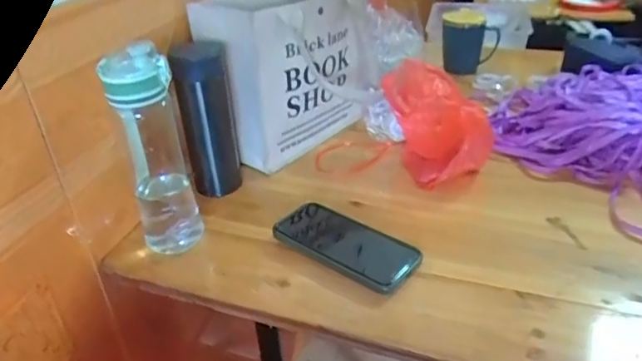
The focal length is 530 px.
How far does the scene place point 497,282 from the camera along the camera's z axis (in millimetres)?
548

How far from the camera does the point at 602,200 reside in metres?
0.650

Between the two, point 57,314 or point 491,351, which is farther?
point 57,314

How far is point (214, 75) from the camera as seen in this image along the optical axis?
0.654 metres

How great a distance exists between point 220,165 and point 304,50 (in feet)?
0.626

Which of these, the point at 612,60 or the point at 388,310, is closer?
the point at 388,310

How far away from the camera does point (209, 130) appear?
67.6cm

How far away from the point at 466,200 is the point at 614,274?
0.626 feet

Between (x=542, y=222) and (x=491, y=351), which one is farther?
(x=542, y=222)

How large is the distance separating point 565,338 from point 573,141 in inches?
13.23

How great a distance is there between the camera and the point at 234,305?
1.797 feet

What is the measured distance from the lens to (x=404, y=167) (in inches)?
29.69

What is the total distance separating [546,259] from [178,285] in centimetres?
40.0

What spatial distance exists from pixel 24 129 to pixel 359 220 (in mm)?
364

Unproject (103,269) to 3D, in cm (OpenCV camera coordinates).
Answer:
(-25.6, 10.5, 61.8)

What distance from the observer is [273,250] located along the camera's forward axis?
60.2 cm

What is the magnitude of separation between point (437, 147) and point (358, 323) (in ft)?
1.009

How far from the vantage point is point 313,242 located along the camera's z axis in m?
0.853

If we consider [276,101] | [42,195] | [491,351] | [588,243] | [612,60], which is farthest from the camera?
[612,60]

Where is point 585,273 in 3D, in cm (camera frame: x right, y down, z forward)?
(27.3, 9.6, 54.3)

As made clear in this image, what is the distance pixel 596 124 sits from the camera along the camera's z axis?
0.712 metres

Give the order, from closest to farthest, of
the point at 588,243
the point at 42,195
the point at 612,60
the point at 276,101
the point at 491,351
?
the point at 491,351, the point at 42,195, the point at 588,243, the point at 276,101, the point at 612,60

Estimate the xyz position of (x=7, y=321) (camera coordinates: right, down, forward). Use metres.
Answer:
(-0.301, 0.135, 0.503)
